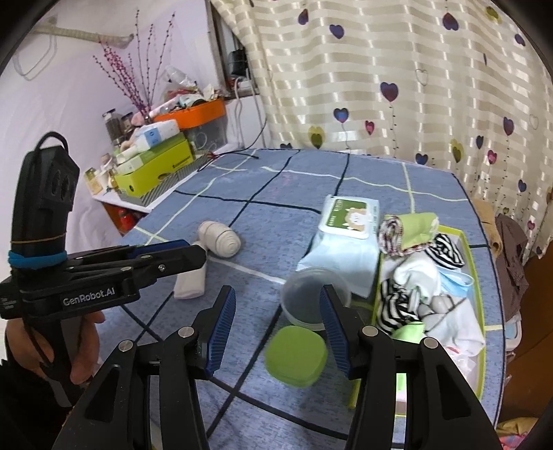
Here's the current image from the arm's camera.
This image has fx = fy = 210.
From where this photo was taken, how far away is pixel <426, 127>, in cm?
About 45.6cm
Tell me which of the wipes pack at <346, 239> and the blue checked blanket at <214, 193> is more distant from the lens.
The blue checked blanket
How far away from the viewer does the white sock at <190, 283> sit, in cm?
About 28.8cm
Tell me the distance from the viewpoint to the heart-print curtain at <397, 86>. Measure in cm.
About 43.5cm
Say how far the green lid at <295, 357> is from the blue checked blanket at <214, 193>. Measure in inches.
About 17.2in
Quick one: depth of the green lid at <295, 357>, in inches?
About 6.2in
